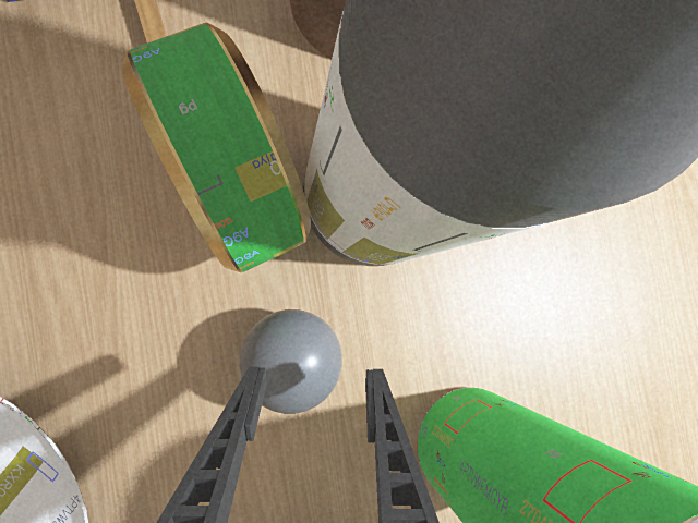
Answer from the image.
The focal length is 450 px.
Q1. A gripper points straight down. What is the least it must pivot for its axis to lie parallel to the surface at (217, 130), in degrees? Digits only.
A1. 79

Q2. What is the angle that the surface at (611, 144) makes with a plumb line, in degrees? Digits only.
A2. 27

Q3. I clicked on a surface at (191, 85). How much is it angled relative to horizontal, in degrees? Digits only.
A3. 10

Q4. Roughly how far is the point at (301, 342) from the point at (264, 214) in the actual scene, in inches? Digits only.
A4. 2

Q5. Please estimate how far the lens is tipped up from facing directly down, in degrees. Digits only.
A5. 10

